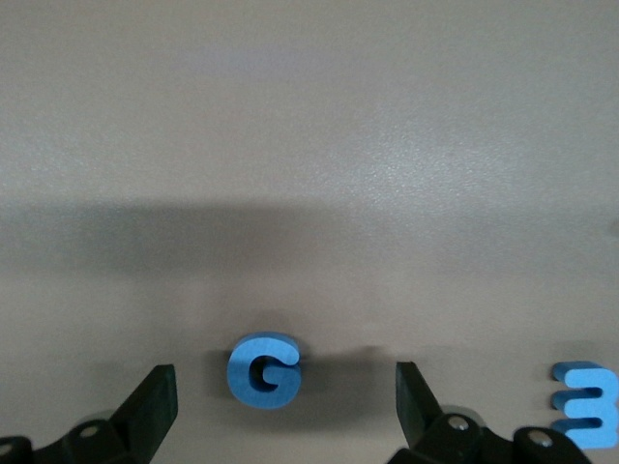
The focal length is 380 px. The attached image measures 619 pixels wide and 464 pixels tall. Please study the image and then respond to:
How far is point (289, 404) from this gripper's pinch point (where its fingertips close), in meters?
0.02

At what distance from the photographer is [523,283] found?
0.16 m

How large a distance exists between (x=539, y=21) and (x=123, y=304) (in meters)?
0.21

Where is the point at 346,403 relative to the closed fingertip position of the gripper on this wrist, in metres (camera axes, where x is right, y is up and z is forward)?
(0.026, -0.016, 0.002)

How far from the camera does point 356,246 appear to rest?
0.16 meters

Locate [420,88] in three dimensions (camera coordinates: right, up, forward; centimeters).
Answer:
(4.5, 6.0, 15.4)

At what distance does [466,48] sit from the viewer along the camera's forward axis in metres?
0.15

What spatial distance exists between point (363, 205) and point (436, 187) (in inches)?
1.27

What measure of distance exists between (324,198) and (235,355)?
75 mm

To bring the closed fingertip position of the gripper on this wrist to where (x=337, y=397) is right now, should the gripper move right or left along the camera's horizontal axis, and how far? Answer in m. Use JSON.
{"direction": "right", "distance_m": 0.022}

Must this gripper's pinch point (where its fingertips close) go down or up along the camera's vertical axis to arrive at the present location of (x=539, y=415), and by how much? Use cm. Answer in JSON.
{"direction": "down", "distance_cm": 2.3}

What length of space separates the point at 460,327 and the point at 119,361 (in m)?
0.15

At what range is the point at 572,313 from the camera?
16.5cm

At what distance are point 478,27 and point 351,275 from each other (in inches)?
4.55

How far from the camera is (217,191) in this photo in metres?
0.16

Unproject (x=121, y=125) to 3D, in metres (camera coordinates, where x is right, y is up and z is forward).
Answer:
(-0.078, 0.044, 0.152)

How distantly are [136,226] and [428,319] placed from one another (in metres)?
0.13

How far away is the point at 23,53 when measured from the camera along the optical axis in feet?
0.49

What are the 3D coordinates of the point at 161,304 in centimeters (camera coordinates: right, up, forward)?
(-6.4, -3.1, 16.0)

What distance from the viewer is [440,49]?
15.3 cm

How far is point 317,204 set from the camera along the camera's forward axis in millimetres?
158

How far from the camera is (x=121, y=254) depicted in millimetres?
157
